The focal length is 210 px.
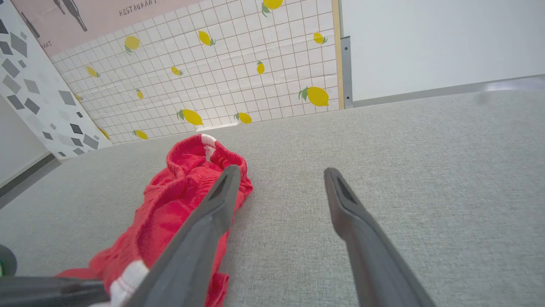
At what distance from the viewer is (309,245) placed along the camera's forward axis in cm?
18.1

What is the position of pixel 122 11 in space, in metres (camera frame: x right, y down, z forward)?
(-0.567, -0.538, 0.786)

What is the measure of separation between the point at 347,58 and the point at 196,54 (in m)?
0.627

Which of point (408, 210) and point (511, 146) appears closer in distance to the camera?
point (408, 210)

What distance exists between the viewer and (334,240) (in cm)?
17.9

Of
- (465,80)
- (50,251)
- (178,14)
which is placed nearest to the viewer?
(50,251)

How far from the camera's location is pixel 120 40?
0.852m

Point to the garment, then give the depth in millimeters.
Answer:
(178, 202), 178 millimeters

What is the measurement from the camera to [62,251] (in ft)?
0.798

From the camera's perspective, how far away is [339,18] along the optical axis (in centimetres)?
70.6

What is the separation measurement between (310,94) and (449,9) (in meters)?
0.612

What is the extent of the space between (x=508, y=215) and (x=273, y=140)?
0.267 metres

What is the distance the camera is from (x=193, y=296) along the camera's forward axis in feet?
0.203

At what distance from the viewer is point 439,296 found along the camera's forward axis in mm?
133

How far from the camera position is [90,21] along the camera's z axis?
81.9 cm

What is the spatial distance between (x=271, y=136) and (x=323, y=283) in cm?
23.3

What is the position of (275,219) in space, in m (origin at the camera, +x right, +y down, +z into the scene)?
(0.003, 0.064, 0.210)

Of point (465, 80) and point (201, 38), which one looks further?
point (465, 80)
